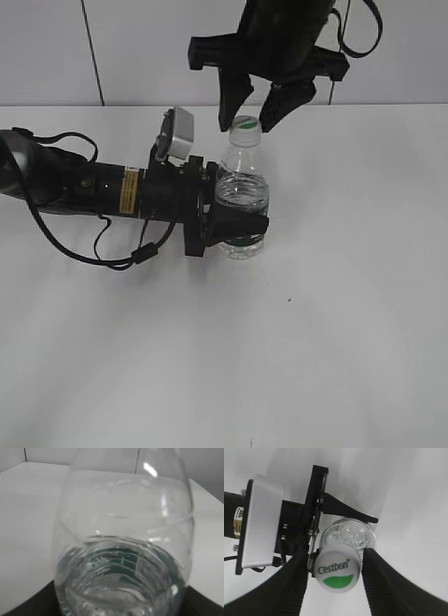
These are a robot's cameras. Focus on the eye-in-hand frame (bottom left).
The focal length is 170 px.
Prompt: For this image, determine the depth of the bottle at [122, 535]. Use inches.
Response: It's 11.2 inches away.

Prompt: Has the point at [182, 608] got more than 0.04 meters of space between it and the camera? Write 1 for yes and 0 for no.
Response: 1

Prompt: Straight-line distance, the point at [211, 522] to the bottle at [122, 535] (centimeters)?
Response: Estimated: 19.5 centimeters.

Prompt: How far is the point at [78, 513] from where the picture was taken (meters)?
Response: 0.337 meters or so.

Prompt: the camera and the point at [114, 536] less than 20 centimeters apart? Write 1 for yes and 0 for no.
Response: 0

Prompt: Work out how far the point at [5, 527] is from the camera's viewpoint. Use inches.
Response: It's roughly 10.9 inches from the lens.

